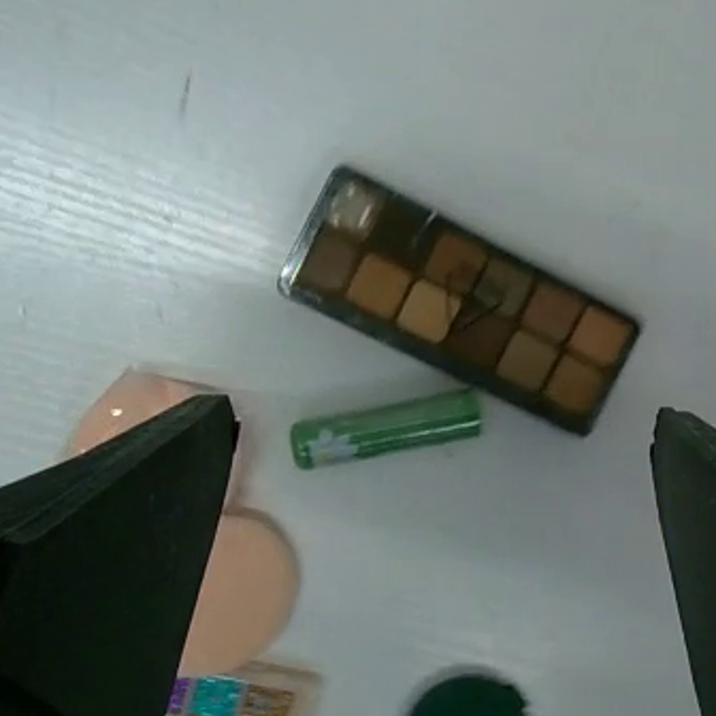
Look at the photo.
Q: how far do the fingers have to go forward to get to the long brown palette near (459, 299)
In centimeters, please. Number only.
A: 13.0
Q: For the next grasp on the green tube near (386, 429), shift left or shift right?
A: left
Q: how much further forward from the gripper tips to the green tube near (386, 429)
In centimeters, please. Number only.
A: 8.7
